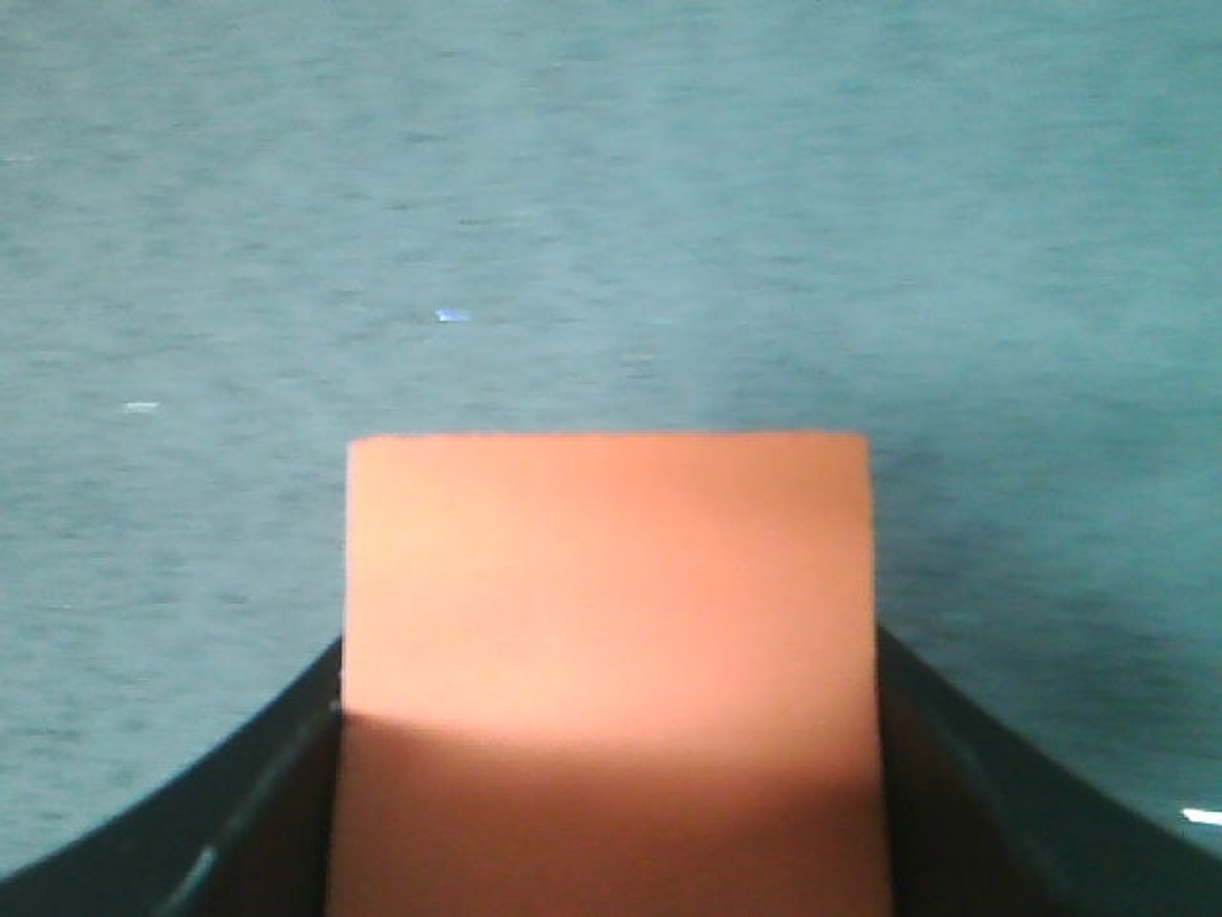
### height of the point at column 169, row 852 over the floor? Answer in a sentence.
It's 16.9 centimetres up.

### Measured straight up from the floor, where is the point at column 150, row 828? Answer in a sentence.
Its height is 16.7 centimetres.

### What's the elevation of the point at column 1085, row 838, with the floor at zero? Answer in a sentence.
It's 16.3 centimetres up.

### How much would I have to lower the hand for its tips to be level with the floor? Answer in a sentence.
The drop is 11.7 centimetres.

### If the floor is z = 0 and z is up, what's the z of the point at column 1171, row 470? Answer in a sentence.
It's 0.0 centimetres up.

